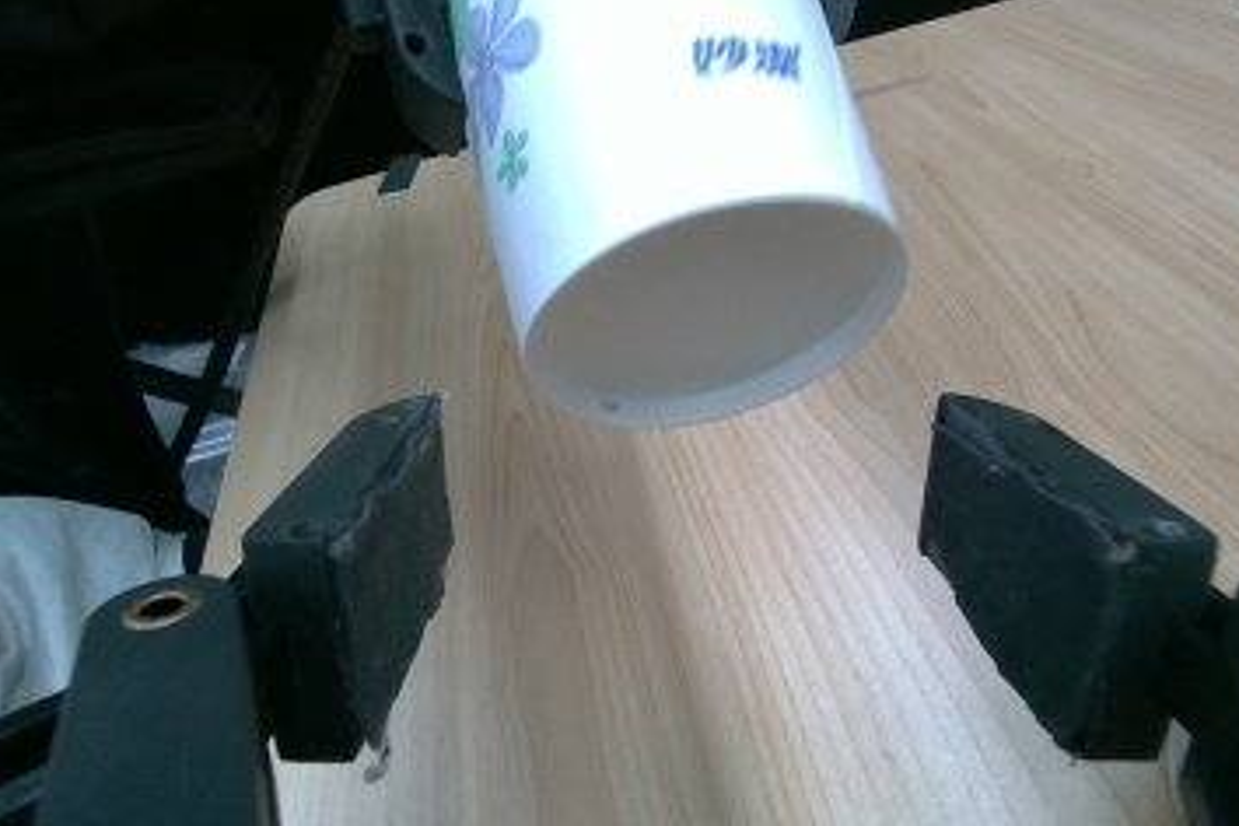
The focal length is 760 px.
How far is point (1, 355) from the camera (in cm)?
40.2
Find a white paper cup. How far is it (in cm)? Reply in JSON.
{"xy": [694, 236], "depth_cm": 9.0}
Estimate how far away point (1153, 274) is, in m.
0.30
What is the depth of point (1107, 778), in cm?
18.1
